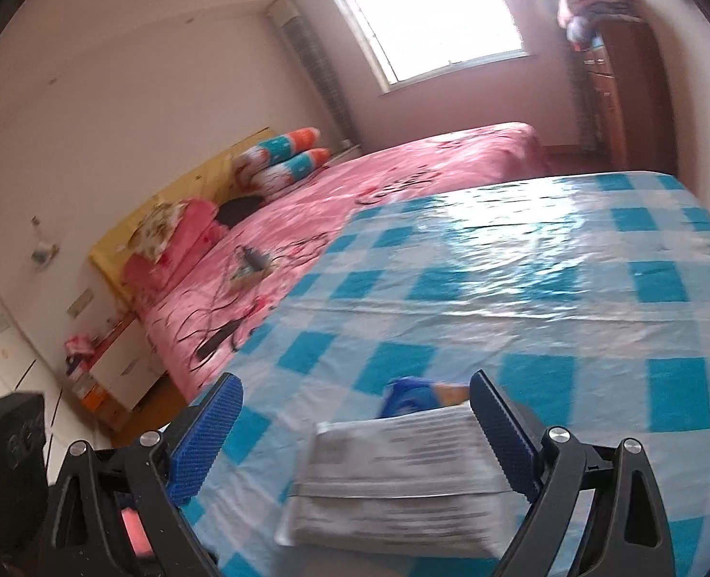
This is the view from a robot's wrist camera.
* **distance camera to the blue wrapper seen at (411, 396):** 18.9 cm
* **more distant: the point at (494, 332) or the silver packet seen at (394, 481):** the point at (494, 332)
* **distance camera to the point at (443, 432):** 14.3 cm
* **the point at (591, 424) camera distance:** 12.0 cm
